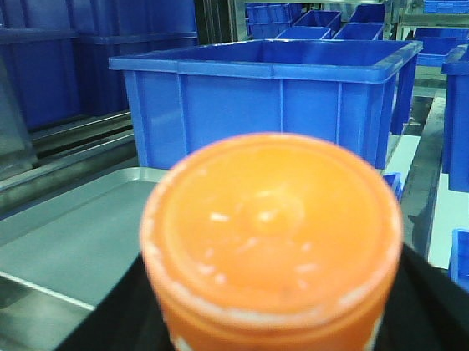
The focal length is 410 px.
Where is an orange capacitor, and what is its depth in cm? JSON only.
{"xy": [272, 229], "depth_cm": 7.6}
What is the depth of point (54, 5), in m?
0.859
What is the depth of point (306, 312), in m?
0.066
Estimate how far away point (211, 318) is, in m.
0.066
